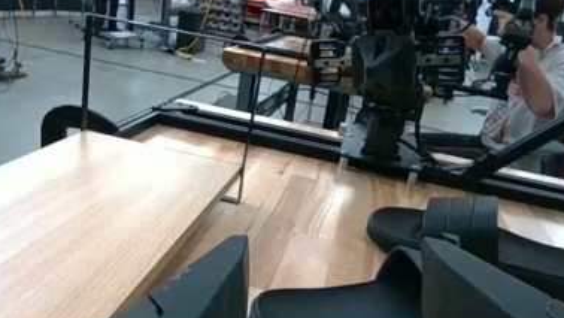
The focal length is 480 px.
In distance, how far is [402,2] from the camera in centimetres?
62.0

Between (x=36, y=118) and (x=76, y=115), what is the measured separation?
3.140 meters

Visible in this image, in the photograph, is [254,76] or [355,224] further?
[254,76]

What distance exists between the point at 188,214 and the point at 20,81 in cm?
435.1

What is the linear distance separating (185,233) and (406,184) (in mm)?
420

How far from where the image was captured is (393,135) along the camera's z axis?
0.748 m

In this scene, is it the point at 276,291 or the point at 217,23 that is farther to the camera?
the point at 217,23

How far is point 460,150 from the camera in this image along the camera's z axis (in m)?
0.803

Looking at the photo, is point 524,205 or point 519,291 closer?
point 519,291

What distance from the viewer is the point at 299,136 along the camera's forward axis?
0.829 metres

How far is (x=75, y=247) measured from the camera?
1.199 feet

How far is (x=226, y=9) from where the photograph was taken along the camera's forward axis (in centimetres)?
462.4

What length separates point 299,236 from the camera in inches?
20.24

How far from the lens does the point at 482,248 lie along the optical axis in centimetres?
47.9

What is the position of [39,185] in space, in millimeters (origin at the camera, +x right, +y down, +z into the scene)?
(-220, 25, 443)

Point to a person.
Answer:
[540, 54]

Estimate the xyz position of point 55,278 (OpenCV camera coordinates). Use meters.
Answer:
(-0.154, 0.082, 0.330)

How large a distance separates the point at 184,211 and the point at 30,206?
125 millimetres
